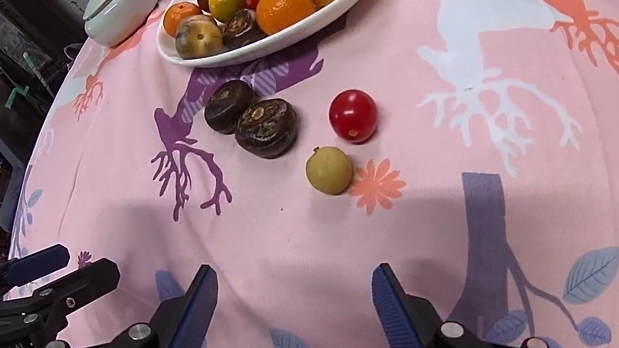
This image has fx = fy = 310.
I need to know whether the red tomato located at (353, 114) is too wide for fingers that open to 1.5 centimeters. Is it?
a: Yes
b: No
a
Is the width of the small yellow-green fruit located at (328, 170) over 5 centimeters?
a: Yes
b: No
b
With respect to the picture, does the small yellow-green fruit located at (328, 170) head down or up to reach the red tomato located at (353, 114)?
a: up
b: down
a
